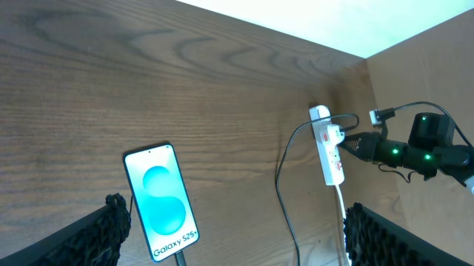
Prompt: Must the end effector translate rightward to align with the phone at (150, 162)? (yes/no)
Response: No

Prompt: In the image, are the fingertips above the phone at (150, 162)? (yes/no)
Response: No

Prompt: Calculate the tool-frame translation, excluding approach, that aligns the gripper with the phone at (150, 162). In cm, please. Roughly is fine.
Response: left: 13 and down: 12

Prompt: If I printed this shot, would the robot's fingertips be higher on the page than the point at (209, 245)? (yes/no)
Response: Yes

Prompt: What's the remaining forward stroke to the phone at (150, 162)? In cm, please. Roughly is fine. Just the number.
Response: 23

